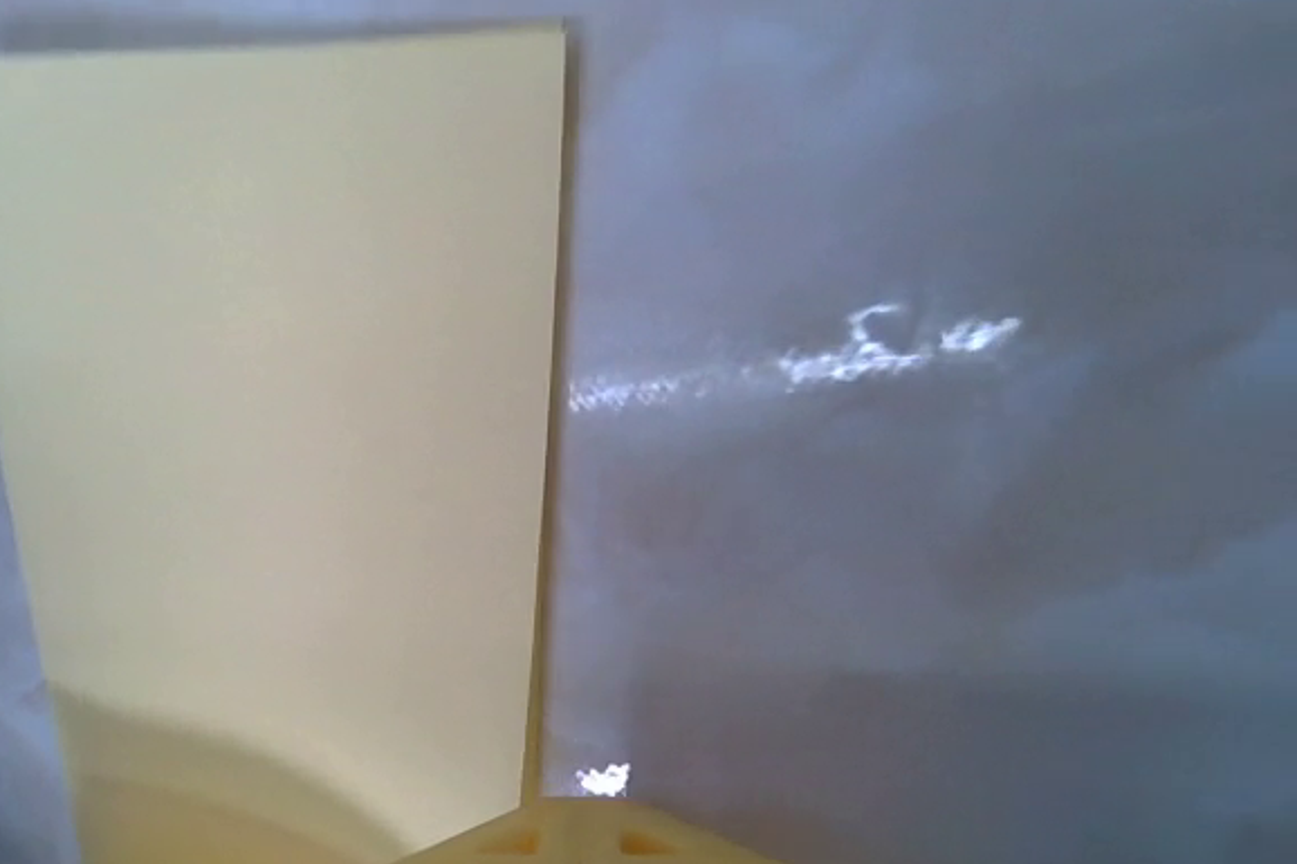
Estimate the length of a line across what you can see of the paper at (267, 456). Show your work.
Actual size ≈ 10.5 cm
Opposite edges: (244, 51), (289, 833)
Apparent size = sqrt((289 - 244)^2 + (833 - 51)^2) = 783 px
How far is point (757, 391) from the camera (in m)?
0.080
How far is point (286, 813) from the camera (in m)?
0.129
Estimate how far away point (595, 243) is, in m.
0.085
